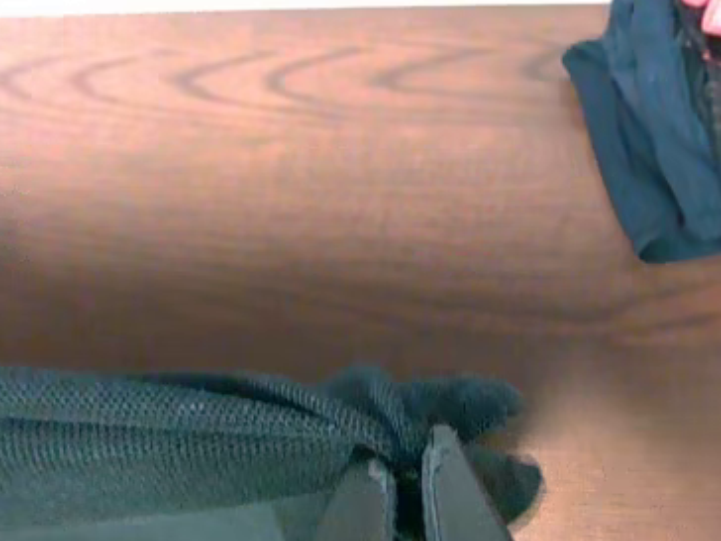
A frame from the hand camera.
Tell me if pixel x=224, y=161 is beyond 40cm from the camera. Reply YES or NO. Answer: YES
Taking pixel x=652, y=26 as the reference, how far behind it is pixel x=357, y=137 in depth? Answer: about 10.8cm
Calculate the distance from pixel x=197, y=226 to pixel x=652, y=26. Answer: about 38.6cm
